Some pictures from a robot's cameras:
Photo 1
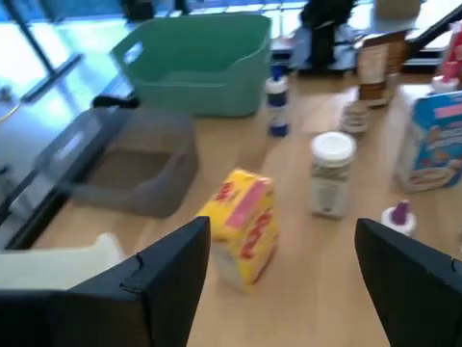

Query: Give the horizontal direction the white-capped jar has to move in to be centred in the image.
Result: left
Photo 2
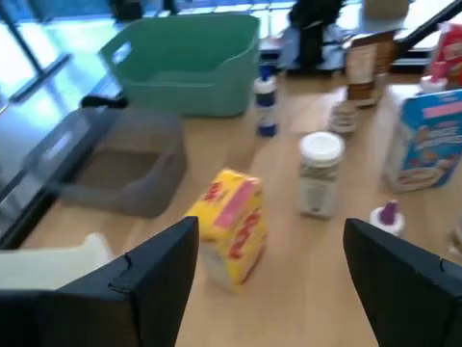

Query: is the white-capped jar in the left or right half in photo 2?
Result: right
